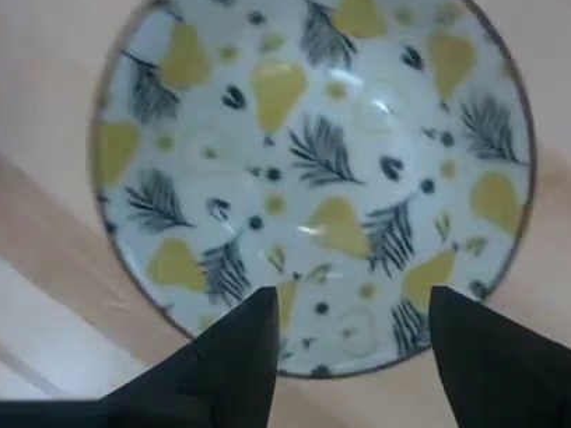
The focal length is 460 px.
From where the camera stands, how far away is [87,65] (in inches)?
7.07

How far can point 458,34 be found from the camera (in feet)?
0.521

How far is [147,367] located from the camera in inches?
8.03

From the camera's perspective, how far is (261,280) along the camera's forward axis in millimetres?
188

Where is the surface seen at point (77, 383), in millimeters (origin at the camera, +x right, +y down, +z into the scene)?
(-95, 78, 210)

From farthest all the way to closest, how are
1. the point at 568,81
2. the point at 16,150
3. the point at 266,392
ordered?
the point at 16,150, the point at 568,81, the point at 266,392

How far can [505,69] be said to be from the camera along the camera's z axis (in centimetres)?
15.9

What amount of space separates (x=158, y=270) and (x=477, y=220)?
13.1 centimetres

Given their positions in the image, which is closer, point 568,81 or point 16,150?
point 568,81

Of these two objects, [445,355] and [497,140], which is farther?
[497,140]

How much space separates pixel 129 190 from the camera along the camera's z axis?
0.188 meters

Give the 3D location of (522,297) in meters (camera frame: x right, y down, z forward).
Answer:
(0.094, 0.033, 0.175)

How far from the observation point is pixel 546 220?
0.167m

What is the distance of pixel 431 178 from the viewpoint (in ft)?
0.559

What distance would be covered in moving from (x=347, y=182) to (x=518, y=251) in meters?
0.072

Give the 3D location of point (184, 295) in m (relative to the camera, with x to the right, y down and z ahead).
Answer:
(-0.043, 0.035, 0.194)

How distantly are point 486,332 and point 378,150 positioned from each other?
0.341 ft

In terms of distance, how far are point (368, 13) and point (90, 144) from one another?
0.119 m

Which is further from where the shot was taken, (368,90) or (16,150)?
(16,150)

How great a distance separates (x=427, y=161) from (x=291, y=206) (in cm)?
5.5

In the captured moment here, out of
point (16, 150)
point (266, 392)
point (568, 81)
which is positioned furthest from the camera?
point (16, 150)

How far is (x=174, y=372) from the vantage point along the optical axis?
66mm

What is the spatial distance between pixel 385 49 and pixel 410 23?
0.012 meters
